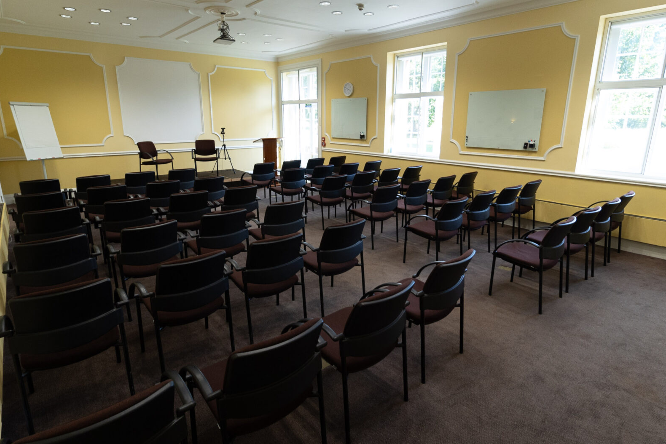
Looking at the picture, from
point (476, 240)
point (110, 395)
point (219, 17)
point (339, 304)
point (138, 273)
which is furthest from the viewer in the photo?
point (219, 17)

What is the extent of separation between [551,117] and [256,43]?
22.4ft

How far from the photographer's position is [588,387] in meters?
2.49

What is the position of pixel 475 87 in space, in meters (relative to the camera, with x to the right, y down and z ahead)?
(2.51, -2.37, 6.53)

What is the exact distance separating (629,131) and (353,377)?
5277 millimetres

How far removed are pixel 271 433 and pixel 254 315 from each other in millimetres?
1324

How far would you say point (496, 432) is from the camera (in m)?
2.11

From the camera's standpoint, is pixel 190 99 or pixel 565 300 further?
pixel 190 99

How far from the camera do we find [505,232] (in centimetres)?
580

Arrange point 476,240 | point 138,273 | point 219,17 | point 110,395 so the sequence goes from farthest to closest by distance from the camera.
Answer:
point 219,17 > point 476,240 > point 138,273 > point 110,395

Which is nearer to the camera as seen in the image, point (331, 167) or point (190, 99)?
point (331, 167)

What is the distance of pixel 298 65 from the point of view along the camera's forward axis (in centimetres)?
1030

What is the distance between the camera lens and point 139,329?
2.74 m

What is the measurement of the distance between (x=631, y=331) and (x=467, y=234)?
7.75ft

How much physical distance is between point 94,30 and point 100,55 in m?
0.60

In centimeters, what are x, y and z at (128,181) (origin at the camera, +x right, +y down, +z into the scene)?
(-303, -60, 544)

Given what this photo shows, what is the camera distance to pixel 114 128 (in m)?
8.67

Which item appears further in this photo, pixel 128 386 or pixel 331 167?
pixel 331 167

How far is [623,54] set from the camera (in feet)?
16.6

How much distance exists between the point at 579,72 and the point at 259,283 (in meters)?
5.45

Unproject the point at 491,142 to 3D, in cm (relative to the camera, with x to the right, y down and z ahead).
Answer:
(274, -138, 644)

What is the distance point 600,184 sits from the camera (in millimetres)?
5272

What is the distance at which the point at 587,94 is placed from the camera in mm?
5279
